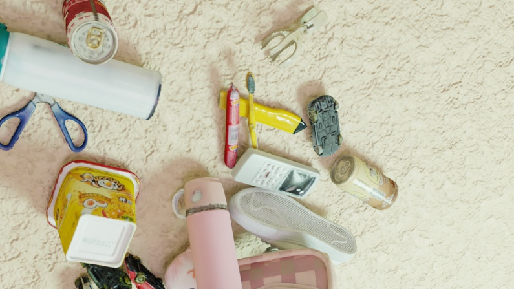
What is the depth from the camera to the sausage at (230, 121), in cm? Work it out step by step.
Edge pixels: (232, 83), (230, 169)
Actual span across the view ≈ 12.5 cm
Span in pixels = sqrt((232 - 230)^2 + (169 - 83)^2) = 86 px
Focal length ≈ 590 px
Distance = focal length * actual span / span in pixels = 590 * 12.5 / 86 = 85.8 cm
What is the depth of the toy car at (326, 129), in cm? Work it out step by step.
Edge pixels: (320, 95), (331, 155)
Actual span across the view ≈ 9.4 cm
Span in pixels = sqrt((331 - 320)^2 + (155 - 95)^2) = 61 px
Distance = focal length * actual span / span in pixels = 590 * 9.4 / 61 = 90.9 cm
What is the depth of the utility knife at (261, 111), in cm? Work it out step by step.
Edge pixels: (219, 97), (305, 127)
Actual span across the view ≈ 13.7 cm
Span in pixels = sqrt((305 - 219)^2 + (127 - 97)^2) = 91 px
Distance = focal length * actual span / span in pixels = 590 * 13.7 / 91 = 88.8 cm
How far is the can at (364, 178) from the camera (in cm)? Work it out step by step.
Edge pixels: (333, 163), (395, 200)
Actual span across the view ≈ 12.1 cm
Span in pixels = sqrt((395 - 333)^2 + (200 - 163)^2) = 72 px
Distance = focal length * actual span / span in pixels = 590 * 12.1 / 72 = 99.2 cm
